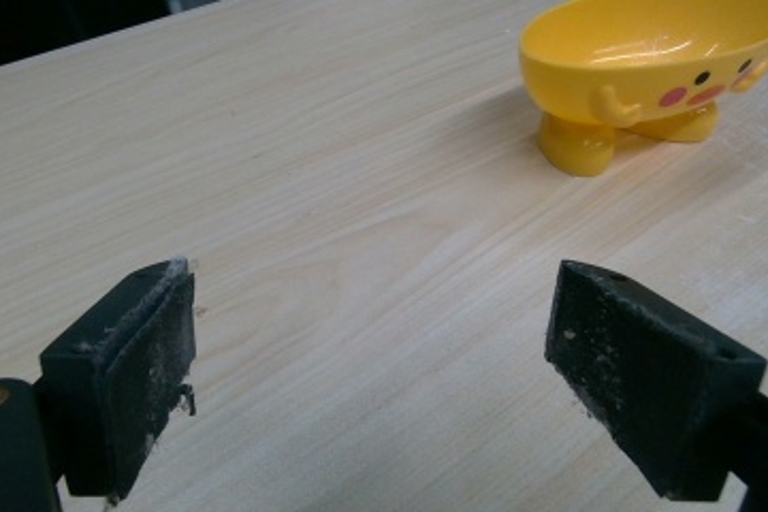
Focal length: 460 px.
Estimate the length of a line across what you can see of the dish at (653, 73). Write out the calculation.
Actual size ≈ 10.1 cm
Edges: (528, 88), (747, 88)
Size in pixels = 747 - 528 = 219 px
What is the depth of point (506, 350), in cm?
17.1
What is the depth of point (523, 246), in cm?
20.3
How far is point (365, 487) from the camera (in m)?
0.14
